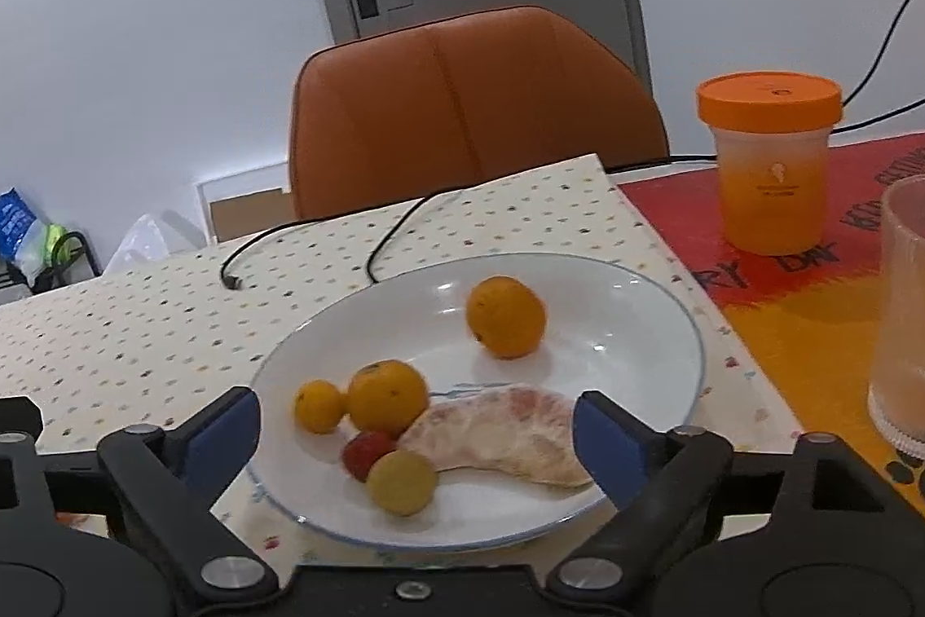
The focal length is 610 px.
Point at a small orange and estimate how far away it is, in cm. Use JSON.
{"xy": [507, 315], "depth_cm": 30.0}
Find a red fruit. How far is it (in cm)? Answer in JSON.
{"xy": [366, 447], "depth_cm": 24.7}
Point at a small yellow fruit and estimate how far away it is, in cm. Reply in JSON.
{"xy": [321, 407], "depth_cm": 27.4}
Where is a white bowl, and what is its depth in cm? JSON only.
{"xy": [620, 337], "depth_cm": 28.5}
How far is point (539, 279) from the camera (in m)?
0.332
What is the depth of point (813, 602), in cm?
4.4
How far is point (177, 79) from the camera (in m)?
1.685
